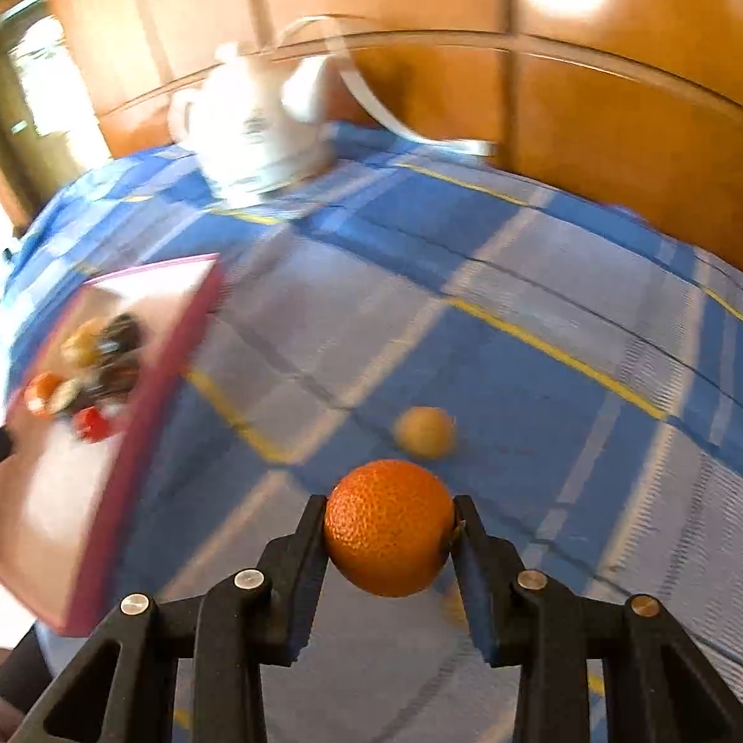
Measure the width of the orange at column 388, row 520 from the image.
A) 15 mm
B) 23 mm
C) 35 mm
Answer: C
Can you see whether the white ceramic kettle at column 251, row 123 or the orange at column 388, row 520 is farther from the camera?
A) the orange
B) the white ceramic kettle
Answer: B
